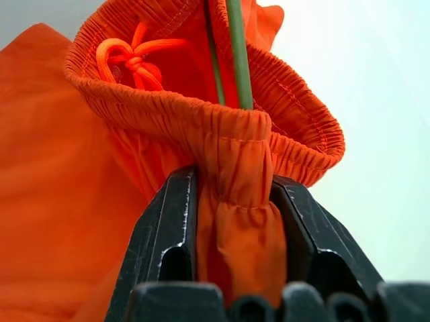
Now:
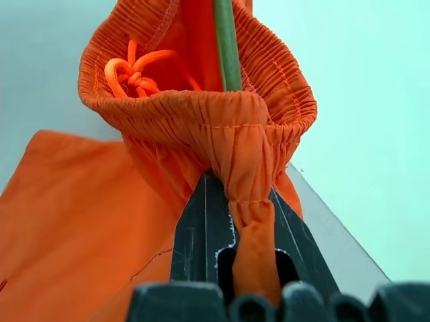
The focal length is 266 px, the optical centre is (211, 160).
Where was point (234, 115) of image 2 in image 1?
moved
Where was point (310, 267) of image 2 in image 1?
on the gripper
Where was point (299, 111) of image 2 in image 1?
moved
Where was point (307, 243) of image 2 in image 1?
on the gripper
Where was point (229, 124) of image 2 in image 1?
moved
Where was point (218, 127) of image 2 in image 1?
moved
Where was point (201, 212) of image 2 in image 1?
on the gripper
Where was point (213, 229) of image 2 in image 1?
on the gripper
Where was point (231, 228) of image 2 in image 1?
on the gripper
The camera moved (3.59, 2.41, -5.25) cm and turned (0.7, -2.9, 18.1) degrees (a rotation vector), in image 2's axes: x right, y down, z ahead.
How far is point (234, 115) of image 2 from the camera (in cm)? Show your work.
Same point in image 1: it moved, so can't triangulate
Depth ~ 6.5 cm
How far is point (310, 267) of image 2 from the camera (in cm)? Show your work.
Same point in image 1: it moves with the camera, so can't triangulate
Depth ~ 5.7 cm
